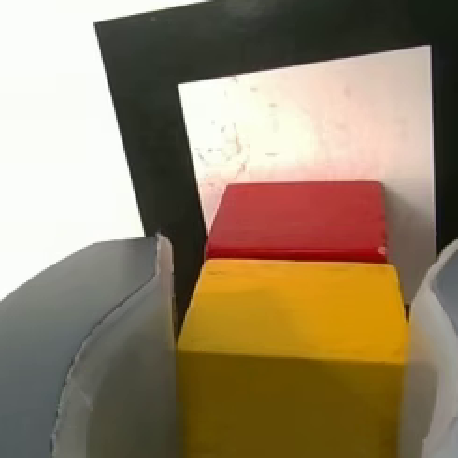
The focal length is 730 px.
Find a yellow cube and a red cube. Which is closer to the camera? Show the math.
Yellow cube: at (294, 348), depth ~ 12.1 cm
Red cube: at (290, 219), depth ~ 17.2 cm
Depths: 12.1 < 17.2
Closer: yellow cube
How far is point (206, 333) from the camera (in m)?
0.127
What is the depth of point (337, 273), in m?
0.144
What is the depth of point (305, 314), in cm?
13.0
